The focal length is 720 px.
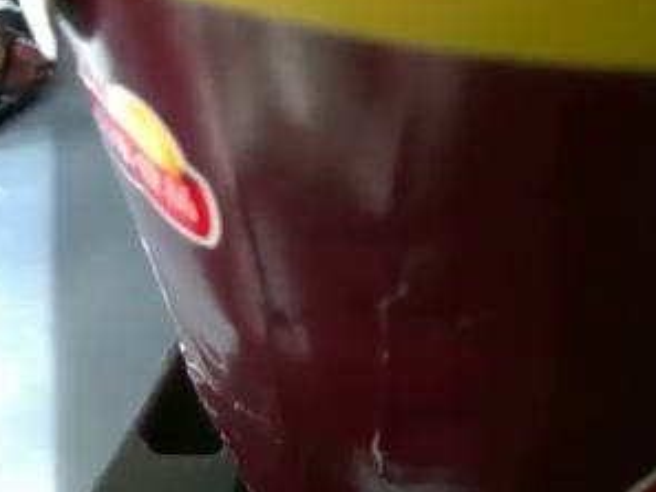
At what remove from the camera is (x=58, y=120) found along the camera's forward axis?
429 millimetres

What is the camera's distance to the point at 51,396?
300mm

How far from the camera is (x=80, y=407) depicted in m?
0.293

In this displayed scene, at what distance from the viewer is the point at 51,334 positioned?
0.323 m

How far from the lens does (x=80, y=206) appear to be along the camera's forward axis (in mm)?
380
